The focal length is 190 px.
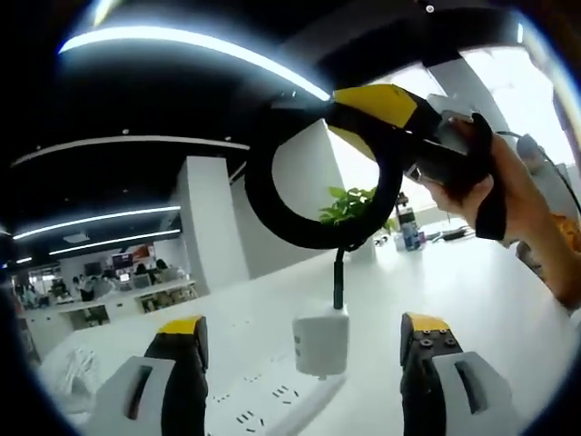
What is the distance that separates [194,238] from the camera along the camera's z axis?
2611 millimetres

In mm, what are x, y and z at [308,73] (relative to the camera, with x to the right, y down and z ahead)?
(108, -1893, 1775)

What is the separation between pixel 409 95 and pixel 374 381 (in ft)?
0.806

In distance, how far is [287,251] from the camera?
311.9cm

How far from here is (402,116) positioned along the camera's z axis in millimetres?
84

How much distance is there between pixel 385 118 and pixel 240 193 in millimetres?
3871

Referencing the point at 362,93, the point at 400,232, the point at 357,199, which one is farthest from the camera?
the point at 357,199

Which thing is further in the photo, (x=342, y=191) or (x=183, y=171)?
(x=183, y=171)

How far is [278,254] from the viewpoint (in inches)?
127.99

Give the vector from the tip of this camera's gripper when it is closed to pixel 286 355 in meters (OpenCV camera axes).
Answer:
(-0.017, 0.139, 0.118)

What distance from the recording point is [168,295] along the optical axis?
2.759 metres

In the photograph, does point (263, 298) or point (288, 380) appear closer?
point (288, 380)

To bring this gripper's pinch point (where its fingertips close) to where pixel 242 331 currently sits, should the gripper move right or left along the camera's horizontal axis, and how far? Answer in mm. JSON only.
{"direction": "left", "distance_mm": 120}

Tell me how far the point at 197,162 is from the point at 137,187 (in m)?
1.611

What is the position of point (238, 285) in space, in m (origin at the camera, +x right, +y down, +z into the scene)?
(-0.321, 0.299, 0.947)

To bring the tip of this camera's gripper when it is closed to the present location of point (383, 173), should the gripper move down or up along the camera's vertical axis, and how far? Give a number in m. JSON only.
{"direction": "up", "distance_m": 0.081}

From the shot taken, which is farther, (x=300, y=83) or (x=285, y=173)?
(x=285, y=173)

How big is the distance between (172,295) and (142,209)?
241.0cm

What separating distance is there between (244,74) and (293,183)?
1.754m

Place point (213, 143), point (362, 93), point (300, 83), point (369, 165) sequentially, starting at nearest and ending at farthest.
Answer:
point (362, 93), point (300, 83), point (369, 165), point (213, 143)

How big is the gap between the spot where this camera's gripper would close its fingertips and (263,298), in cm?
53.8

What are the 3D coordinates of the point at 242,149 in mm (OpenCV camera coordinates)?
(-952, -1335, 2950)

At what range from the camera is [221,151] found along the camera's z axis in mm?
2920

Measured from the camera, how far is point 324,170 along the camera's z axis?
2552mm

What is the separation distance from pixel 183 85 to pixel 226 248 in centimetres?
242.0

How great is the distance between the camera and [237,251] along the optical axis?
302.0 centimetres

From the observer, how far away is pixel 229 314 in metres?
0.493
